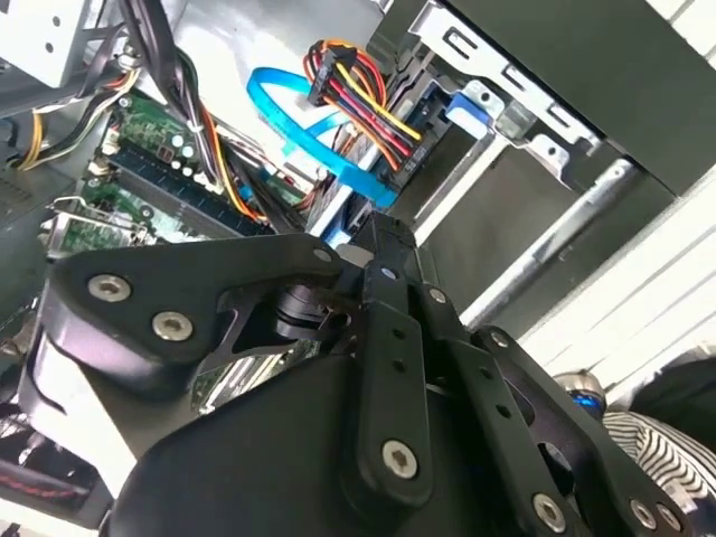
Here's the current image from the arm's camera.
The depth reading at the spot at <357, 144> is 24.6 cm.
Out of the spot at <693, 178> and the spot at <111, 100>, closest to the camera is the spot at <693, 178>.
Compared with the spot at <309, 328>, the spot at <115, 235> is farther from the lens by 25.5 cm.
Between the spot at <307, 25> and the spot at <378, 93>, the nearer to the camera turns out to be the spot at <378, 93>.
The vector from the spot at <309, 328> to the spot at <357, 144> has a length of 16.0 cm.
